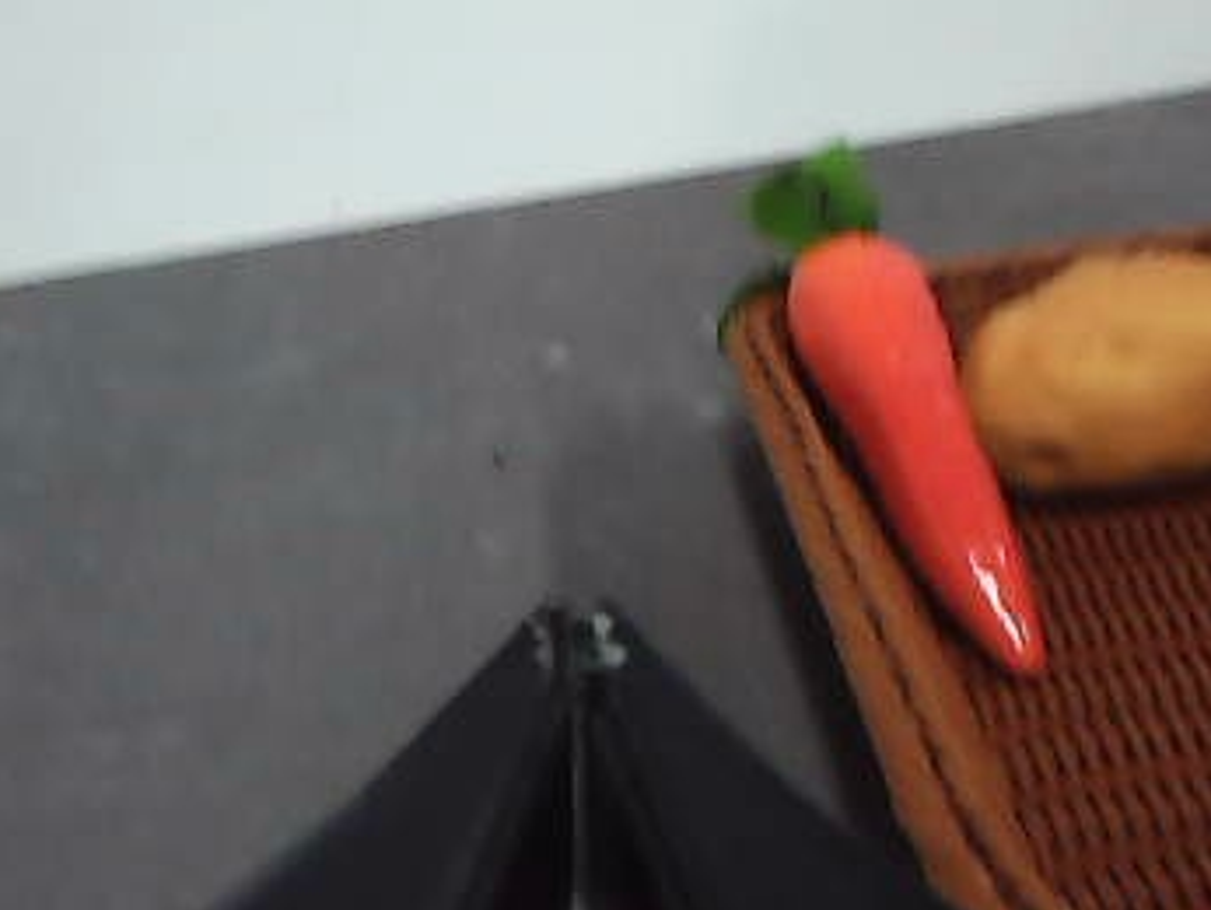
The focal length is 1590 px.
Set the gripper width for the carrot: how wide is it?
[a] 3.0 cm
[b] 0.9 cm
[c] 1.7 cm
a
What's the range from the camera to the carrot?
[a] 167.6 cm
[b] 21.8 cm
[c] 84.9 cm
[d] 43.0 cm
d
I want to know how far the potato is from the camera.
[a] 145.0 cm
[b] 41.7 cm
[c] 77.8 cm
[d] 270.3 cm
b
